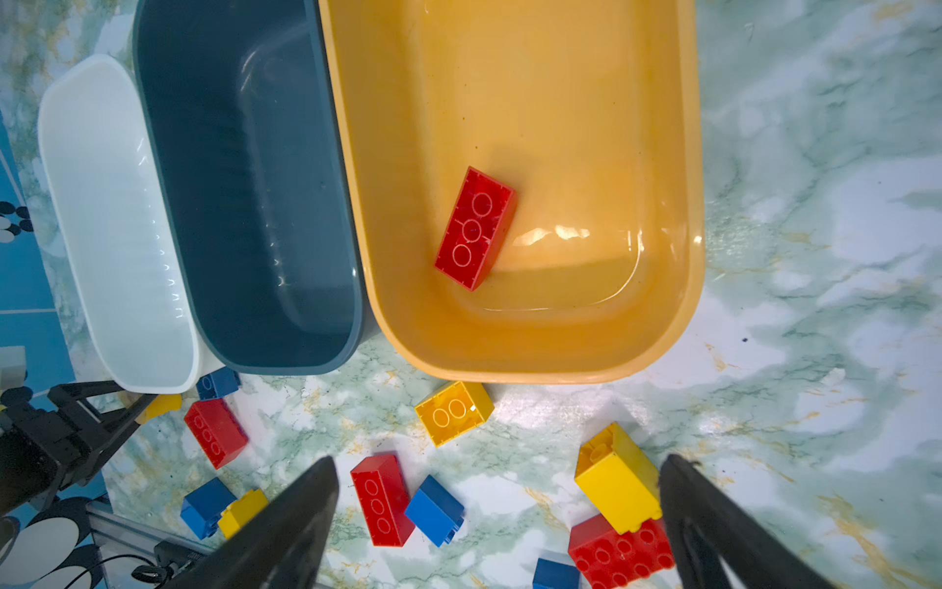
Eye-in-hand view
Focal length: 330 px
Would the studs-up red brick at pixel [613, 559] have to move leftward in the picture to reach its centre? Answer: yes
If you set aside whichever of the red lego at pixel [482, 215] and the studs-up red brick at pixel [613, 559] is farther from the camera, is the red lego at pixel [482, 215] what remains? Answer: no
If you set aside whichever of the red lego at pixel [482, 215] and the studs-up red brick at pixel [613, 559] is farther from the camera, is the red lego at pixel [482, 215] what remains? Answer: no
